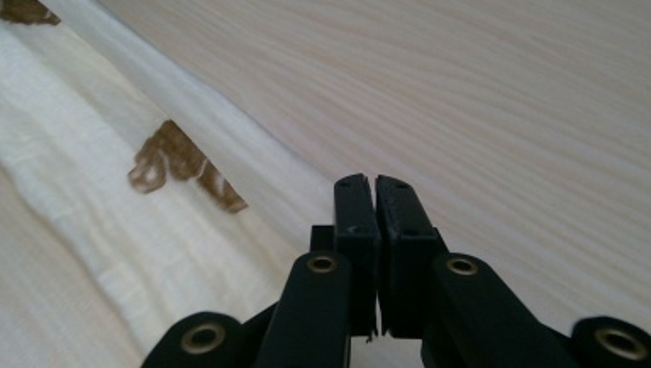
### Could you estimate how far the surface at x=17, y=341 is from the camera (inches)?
Approx. 5.5 inches

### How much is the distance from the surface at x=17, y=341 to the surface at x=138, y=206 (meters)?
Approx. 0.064 meters

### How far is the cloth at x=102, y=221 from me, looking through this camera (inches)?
Approx. 6.5 inches

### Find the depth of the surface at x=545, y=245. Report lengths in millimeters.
Approx. 163 millimeters

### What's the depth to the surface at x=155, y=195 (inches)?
Approx. 6.7 inches

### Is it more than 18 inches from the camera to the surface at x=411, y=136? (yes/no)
No

